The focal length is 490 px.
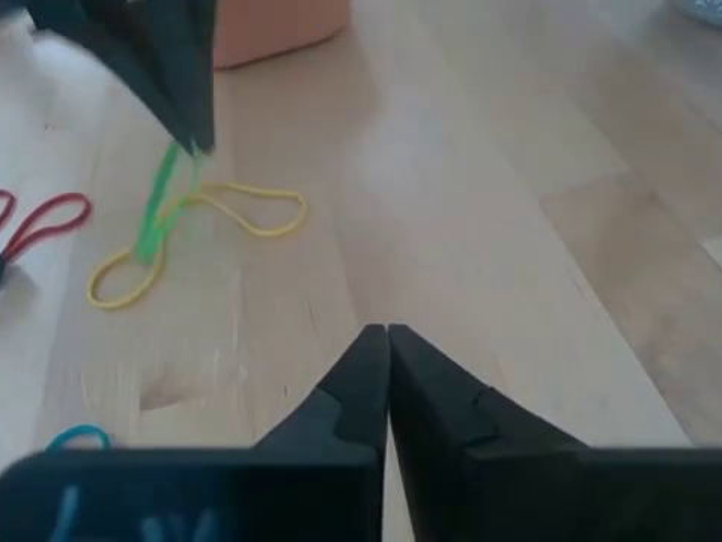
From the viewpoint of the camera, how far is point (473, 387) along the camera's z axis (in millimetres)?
75

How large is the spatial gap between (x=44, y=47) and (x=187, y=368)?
39.7 centimetres

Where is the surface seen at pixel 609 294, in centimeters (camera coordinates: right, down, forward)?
(9.6, 0.9, 19.2)

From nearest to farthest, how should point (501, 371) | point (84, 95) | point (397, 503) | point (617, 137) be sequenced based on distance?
point (397, 503) → point (501, 371) → point (617, 137) → point (84, 95)

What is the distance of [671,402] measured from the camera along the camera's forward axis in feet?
0.54

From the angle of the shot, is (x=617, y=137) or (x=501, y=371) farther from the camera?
(x=617, y=137)

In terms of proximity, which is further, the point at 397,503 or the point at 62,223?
the point at 62,223

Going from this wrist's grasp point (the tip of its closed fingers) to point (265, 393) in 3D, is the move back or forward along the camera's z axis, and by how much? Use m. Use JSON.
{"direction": "forward", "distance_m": 0.080}

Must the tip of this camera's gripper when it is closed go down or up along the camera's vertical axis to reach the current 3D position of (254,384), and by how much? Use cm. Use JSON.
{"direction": "down", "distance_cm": 2.6}

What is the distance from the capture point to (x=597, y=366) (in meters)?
0.17

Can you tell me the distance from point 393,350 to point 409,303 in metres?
0.12

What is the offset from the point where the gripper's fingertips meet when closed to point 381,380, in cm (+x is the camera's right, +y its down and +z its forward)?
(-0.4, -0.2, -3.3)

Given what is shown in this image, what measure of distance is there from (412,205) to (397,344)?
154mm

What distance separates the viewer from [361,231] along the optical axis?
9.18 inches

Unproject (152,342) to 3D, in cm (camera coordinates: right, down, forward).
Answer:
(-9.2, 3.1, 21.3)

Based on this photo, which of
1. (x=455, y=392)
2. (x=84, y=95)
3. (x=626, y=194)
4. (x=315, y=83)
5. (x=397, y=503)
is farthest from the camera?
(x=84, y=95)

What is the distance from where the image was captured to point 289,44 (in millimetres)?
337

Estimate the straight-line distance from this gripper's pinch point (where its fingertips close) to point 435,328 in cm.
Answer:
8.8

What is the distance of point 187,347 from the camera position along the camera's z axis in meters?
0.21

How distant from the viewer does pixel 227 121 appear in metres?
0.31

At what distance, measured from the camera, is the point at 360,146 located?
0.27 metres

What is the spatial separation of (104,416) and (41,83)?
12.85 inches

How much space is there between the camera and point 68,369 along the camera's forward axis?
0.697 ft

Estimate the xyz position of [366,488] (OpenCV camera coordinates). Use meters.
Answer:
(0.000, 0.016, 0.035)

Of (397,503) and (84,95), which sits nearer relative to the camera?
(397,503)

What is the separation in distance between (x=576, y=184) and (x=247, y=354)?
0.545 feet

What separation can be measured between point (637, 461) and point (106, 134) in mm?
361
